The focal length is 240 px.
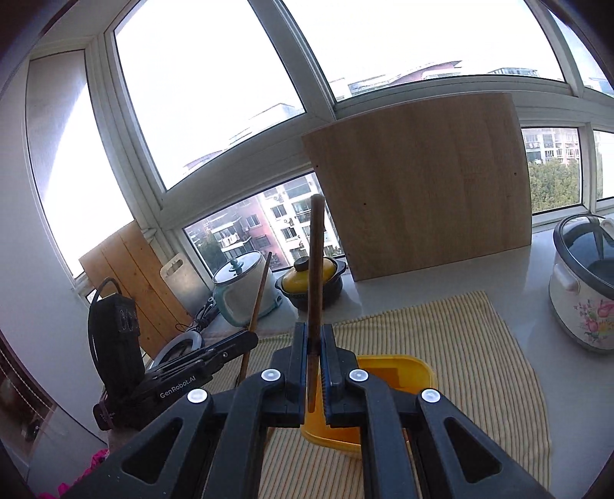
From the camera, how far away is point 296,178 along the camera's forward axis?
63.8 cm

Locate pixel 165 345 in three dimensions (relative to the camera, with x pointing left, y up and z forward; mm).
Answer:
(505, -278, 685)

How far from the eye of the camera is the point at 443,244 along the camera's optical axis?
53.2cm

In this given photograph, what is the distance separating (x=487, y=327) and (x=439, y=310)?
11.1 cm

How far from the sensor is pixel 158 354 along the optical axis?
647 mm

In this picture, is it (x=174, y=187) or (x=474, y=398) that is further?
(x=174, y=187)

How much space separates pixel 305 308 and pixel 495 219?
558mm

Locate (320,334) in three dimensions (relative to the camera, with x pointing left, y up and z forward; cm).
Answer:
(-0.6, -3.3, 11.1)

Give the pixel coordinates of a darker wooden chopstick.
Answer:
(315, 261)

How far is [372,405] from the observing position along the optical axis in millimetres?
62

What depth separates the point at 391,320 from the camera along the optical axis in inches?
18.38

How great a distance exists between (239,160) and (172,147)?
0.304m

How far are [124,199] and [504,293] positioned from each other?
122.5 cm

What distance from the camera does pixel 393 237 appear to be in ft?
1.848

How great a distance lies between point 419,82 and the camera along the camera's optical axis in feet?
1.358

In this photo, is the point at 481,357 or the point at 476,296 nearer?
the point at 481,357

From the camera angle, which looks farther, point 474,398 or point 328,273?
point 328,273

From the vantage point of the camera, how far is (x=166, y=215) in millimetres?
755
